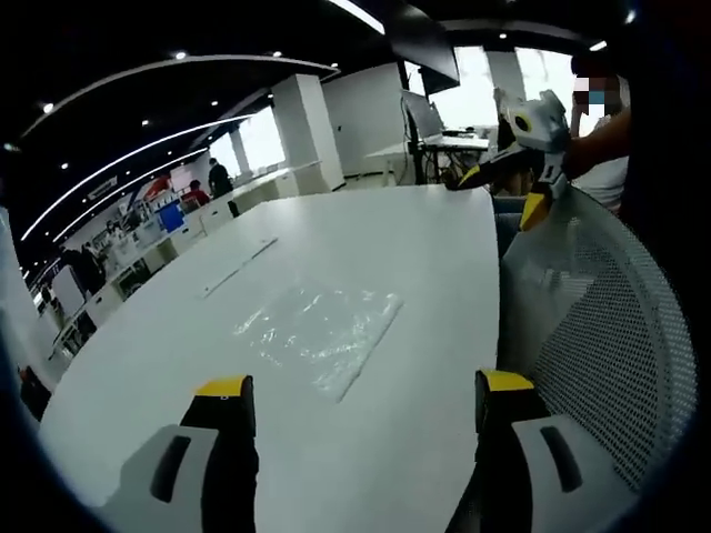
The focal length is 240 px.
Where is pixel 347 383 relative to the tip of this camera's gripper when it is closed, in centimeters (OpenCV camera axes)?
(-1.5, 7.9, 11.6)

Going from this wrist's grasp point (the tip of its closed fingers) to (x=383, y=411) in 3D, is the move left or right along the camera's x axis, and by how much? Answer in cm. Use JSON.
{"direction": "right", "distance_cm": 2.4}

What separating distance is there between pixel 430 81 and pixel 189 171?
7.467 metres

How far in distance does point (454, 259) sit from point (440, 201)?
1.088 ft

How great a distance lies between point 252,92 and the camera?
12.740 feet

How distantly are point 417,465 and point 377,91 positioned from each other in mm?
5419

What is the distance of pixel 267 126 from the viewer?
4917 millimetres

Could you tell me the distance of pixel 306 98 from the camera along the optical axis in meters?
3.602

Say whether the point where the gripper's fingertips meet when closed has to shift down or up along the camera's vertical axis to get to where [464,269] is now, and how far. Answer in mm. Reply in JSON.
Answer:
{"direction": "up", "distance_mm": 47}

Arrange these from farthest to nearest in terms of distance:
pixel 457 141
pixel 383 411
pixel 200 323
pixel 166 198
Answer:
pixel 166 198 > pixel 457 141 > pixel 200 323 > pixel 383 411

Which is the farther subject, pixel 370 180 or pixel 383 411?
pixel 370 180

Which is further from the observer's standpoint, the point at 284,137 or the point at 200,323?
the point at 284,137

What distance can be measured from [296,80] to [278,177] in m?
2.351

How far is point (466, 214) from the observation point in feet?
1.796

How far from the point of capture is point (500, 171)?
0.292 meters

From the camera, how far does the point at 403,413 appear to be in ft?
0.643

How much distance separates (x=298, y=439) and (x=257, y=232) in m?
0.758

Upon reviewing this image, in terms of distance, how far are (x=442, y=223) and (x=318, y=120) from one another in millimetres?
4573

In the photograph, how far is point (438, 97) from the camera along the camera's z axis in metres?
3.561

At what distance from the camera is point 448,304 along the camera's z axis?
30.9 centimetres

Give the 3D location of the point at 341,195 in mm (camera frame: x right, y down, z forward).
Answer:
(-88, -298, 951)

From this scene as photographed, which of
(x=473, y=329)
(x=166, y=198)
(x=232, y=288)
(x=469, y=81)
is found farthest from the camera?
(x=166, y=198)

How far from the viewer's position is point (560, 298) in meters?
0.187

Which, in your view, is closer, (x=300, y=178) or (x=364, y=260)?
(x=364, y=260)

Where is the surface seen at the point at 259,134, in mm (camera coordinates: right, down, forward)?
(-2750, -3528, 5120)

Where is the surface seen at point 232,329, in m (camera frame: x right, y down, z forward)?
(-0.228, 0.109, 0.359)

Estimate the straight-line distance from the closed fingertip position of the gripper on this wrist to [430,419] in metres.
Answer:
0.130
